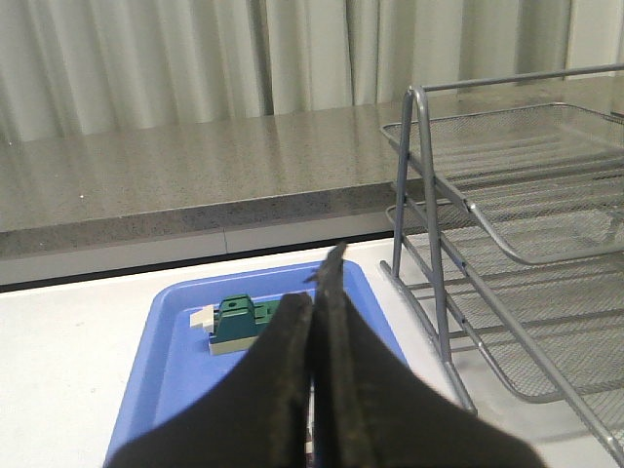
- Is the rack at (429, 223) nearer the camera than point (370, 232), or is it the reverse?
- The rack at (429, 223)
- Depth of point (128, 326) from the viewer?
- Approx. 59.6 centimetres
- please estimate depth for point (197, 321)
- Approx. 52.1 centimetres
